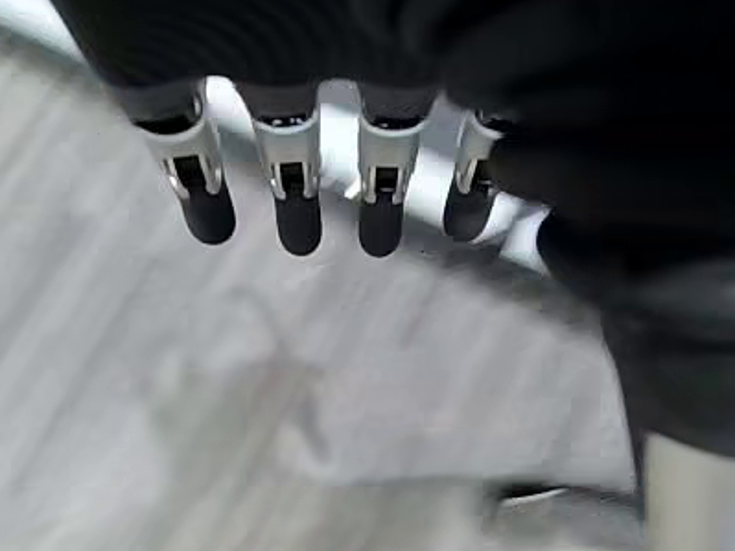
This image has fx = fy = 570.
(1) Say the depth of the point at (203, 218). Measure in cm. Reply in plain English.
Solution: The depth is 17.8 centimetres.
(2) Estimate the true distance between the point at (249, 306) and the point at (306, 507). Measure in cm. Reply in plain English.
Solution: Somewhere around 23.7 centimetres.
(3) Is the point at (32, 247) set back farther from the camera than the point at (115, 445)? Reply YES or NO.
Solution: YES
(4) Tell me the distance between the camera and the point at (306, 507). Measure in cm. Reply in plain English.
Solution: I'd say 58.1 centimetres.
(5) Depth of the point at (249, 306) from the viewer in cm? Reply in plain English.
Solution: The camera is 66.8 centimetres from the point at (249, 306).
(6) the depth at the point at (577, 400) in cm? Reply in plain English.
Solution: Somewhere near 60.6 centimetres.
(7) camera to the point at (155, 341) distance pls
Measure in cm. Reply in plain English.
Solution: It's roughly 65.9 centimetres from the lens.
